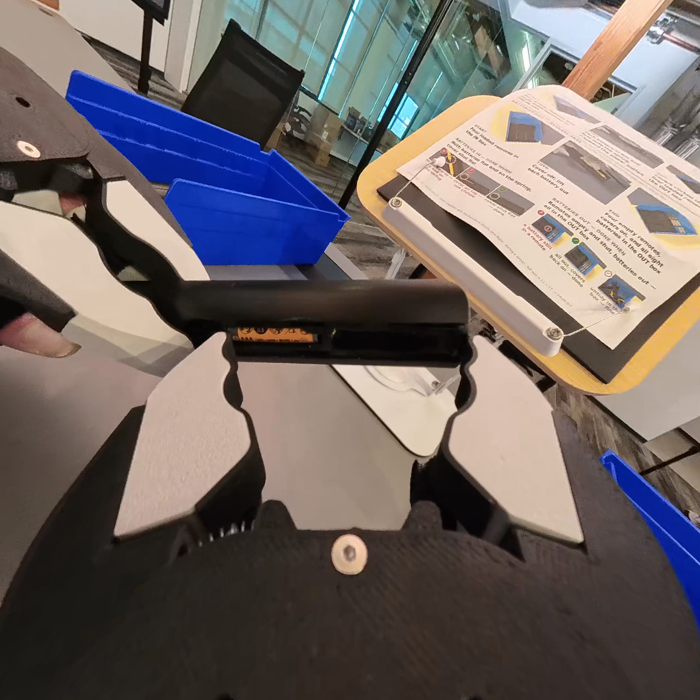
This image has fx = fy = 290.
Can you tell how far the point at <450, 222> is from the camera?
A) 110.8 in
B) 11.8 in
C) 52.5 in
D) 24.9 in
B

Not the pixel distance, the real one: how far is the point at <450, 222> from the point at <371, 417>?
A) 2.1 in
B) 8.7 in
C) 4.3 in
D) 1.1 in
B

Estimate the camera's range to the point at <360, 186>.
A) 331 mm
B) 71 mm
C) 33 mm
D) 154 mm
A

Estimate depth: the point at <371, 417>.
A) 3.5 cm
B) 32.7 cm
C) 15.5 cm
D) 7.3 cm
B

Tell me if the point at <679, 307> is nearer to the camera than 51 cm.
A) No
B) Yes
B

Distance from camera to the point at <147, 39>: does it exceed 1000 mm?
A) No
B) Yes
B

